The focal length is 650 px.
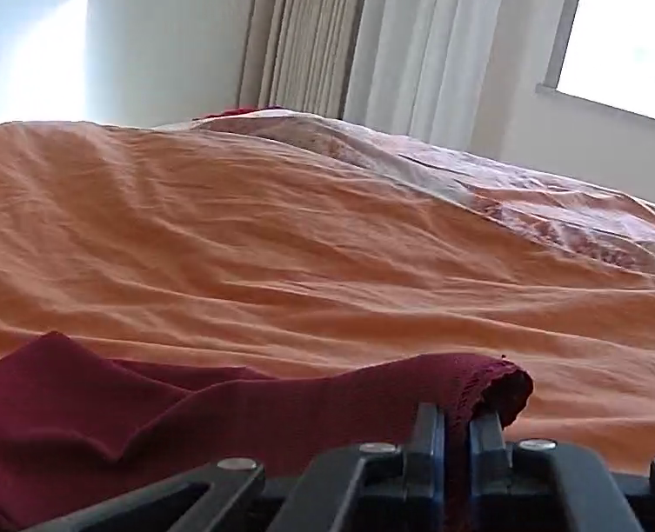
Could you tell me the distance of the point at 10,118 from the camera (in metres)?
1.877

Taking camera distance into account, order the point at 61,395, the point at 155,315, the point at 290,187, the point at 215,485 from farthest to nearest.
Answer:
the point at 290,187 → the point at 155,315 → the point at 61,395 → the point at 215,485

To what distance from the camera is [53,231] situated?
0.543 meters

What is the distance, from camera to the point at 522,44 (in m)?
2.420

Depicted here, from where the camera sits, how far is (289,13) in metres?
2.712

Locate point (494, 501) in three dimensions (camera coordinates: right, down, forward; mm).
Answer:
(24, 36, 91)

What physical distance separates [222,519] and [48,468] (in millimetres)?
207

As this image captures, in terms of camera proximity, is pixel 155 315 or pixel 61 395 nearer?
pixel 61 395

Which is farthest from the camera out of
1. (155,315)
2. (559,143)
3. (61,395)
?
(559,143)

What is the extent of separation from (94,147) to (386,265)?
347 mm

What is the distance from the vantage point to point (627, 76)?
8.911ft

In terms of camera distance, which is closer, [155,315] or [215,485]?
[215,485]

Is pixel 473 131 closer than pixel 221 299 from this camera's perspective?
No

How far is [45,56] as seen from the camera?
1918 mm

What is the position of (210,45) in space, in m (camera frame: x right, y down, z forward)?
(-0.528, -0.936, 2.651)

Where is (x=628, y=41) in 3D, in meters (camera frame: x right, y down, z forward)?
(1.408, -1.099, 2.727)

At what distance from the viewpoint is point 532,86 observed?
2.449m

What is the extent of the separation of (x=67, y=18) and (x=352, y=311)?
1.918 metres

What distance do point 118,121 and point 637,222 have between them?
191.4 centimetres

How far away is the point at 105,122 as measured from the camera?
7.447ft

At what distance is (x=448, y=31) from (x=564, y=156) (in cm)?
69.9

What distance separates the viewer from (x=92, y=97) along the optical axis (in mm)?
2169

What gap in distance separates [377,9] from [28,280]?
7.997ft
